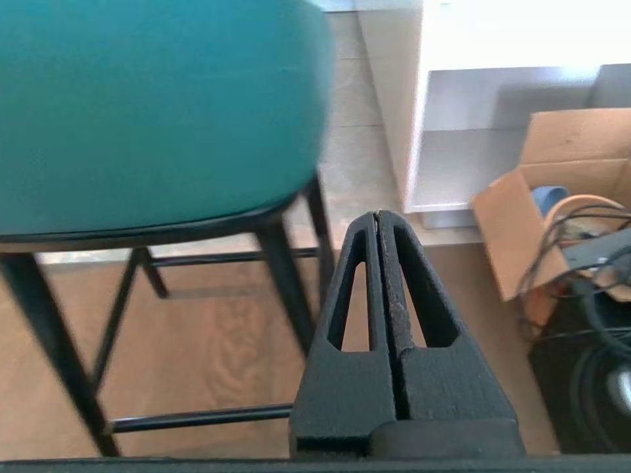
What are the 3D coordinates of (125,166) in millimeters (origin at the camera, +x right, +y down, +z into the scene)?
(-123, -45, 282)

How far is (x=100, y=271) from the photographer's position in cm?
106.7

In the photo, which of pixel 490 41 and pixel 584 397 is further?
pixel 490 41

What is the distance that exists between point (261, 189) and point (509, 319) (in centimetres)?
74.5

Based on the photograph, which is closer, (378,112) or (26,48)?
(26,48)

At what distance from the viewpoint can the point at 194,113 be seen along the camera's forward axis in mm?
265

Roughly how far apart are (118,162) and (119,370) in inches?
28.54

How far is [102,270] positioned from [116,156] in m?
0.898

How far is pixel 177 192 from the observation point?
1.006 feet

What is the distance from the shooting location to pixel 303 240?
1.093m

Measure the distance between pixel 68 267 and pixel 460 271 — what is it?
960 millimetres

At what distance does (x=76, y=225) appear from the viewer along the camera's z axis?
0.321m

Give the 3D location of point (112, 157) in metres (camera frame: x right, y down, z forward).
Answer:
(-0.127, -0.050, 0.274)

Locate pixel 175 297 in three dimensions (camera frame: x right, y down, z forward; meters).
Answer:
(-0.317, 0.141, 0.992)

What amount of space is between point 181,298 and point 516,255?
72.3 cm

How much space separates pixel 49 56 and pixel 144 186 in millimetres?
96

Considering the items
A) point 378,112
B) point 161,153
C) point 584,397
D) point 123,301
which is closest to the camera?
point 161,153

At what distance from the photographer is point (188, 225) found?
0.337m

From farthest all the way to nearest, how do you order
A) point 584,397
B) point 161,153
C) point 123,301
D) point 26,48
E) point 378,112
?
point 378,112 → point 123,301 → point 584,397 → point 161,153 → point 26,48

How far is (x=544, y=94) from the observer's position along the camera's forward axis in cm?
112.3

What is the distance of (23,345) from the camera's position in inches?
36.72

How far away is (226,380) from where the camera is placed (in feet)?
2.750

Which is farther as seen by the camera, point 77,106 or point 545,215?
point 545,215
